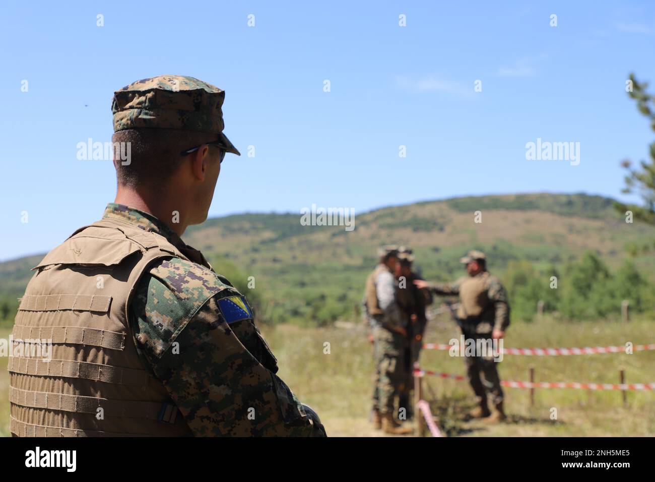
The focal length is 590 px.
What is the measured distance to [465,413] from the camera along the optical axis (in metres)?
9.09

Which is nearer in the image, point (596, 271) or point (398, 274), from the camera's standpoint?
point (398, 274)

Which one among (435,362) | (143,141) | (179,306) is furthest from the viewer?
(435,362)

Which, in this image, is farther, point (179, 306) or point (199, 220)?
point (199, 220)

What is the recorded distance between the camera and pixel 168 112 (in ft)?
6.08

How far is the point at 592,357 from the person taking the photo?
37.9 feet

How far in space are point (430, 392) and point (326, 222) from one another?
138 inches

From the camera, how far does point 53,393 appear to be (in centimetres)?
167

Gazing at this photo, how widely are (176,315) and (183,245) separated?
427 mm

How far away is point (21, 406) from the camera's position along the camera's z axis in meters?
1.80

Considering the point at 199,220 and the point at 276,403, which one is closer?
the point at 276,403

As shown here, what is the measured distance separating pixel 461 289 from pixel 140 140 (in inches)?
305

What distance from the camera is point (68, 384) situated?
165 cm

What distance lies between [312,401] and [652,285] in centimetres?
2208

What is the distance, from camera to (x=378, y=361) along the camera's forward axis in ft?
27.0

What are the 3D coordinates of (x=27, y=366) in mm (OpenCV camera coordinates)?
(-910, 381, 1785)

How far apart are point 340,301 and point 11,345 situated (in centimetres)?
5582

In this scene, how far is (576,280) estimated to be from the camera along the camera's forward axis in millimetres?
36312

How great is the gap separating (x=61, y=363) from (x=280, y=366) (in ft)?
36.1

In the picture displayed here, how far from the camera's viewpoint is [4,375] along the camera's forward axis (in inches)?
534

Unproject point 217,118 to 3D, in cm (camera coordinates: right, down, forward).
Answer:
(-37, -41, 196)

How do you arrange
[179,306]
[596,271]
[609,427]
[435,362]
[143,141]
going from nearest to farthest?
[179,306] < [143,141] < [609,427] < [435,362] < [596,271]

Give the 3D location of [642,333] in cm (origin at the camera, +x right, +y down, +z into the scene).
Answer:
(774, 226, 1446)
